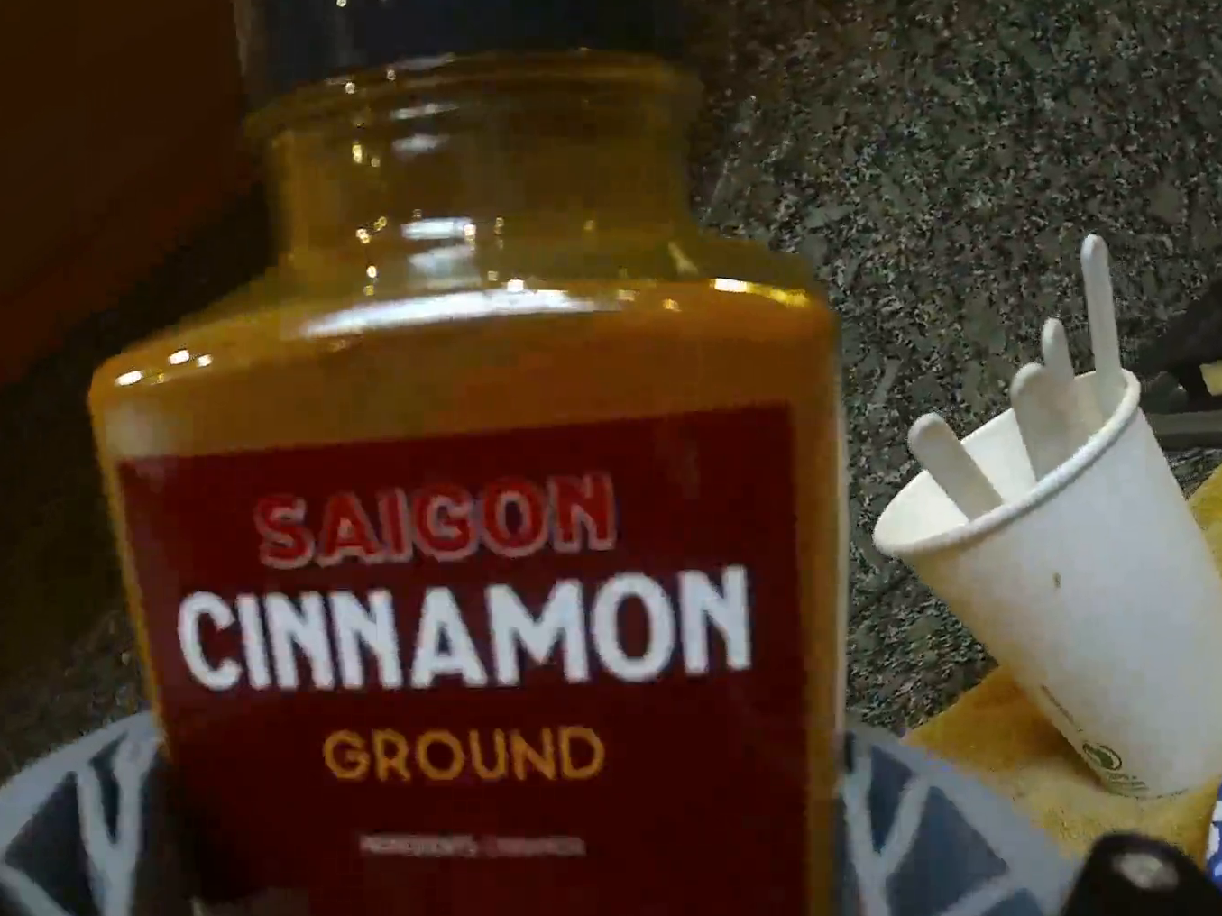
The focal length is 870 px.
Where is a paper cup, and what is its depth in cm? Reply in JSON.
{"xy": [1091, 583], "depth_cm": 21.1}
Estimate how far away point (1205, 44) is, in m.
0.550
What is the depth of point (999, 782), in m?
0.279
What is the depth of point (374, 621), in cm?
8.3
